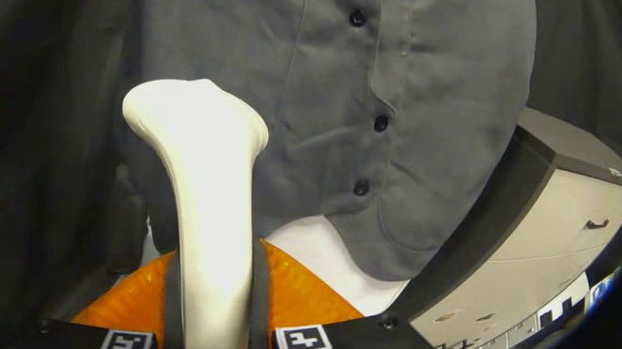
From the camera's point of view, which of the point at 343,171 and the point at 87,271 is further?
the point at 87,271

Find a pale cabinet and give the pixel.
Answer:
[558,247]

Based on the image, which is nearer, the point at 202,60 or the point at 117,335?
the point at 117,335

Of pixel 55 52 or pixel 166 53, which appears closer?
pixel 166 53

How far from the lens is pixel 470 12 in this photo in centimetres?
23.2

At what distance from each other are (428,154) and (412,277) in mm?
161

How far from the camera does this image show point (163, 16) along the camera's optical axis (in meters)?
0.200

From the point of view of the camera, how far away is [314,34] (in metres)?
0.244

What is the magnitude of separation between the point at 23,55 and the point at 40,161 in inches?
13.26

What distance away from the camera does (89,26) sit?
562mm

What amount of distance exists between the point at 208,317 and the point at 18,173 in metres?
0.782

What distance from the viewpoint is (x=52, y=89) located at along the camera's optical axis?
52.8 centimetres

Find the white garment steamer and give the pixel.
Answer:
(206, 201)

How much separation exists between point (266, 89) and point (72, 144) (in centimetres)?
75.2

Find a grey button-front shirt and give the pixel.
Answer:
[342, 50]

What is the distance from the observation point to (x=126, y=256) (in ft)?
3.446

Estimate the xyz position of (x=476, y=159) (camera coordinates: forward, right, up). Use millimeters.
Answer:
(286, 174, 10)

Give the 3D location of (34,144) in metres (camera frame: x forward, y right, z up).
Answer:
(0.534, -0.674, 0.057)

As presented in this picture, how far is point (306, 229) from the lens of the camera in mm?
330

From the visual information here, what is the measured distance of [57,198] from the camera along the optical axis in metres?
0.681
